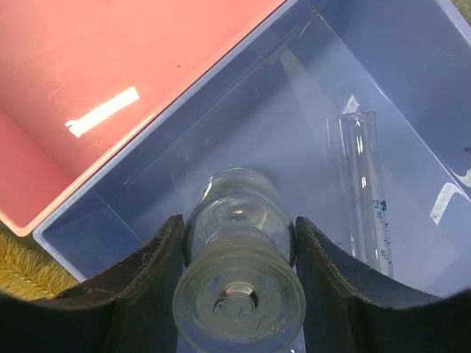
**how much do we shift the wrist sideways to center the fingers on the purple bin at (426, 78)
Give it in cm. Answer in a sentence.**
Measured left/right from the fingertips, the purple bin at (426, 78) sits 8.6 cm to the right.

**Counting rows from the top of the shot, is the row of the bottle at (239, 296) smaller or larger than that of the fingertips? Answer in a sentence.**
The row number is larger for the bottle at (239, 296).

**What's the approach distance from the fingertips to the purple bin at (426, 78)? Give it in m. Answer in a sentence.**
Along the gripper's pointing direction, the purple bin at (426, 78) lies ahead of the fingertips by 0.057 m.

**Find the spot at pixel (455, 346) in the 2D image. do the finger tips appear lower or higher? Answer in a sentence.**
In the 2D image, the finger tips appear higher than the spot at pixel (455, 346).

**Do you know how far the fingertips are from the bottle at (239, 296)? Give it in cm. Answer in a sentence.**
The gap from the gripper tips to the bottle at (239, 296) is around 5.1 cm.

